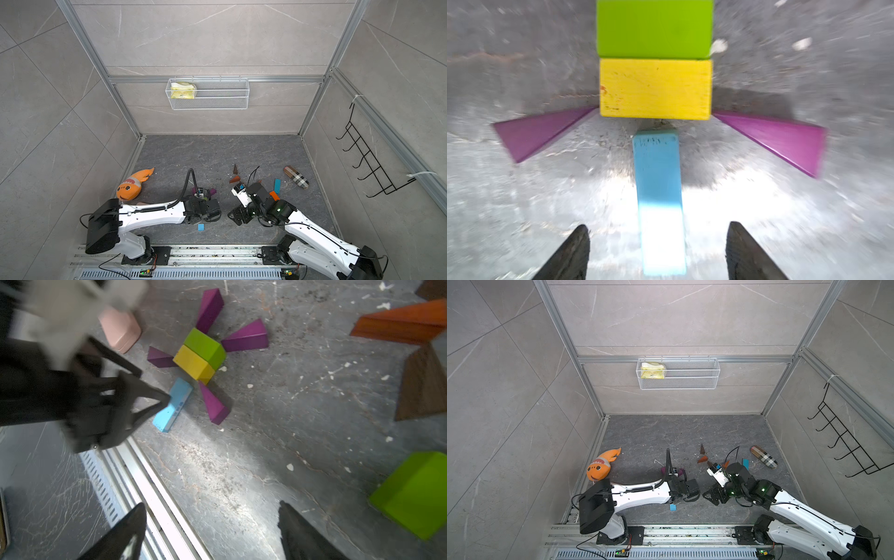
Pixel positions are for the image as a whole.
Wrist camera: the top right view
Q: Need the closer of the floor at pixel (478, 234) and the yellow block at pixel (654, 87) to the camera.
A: The yellow block
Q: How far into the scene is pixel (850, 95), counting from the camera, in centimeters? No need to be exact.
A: Approximately 15 centimeters
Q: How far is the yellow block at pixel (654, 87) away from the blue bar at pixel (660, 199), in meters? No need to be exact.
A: Approximately 0.07 meters
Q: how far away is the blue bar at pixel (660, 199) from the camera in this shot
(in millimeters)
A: Approximately 144 millimeters
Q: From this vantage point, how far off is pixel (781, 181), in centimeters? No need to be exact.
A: Approximately 16 centimeters
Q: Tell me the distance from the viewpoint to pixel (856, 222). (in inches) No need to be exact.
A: Approximately 6 inches
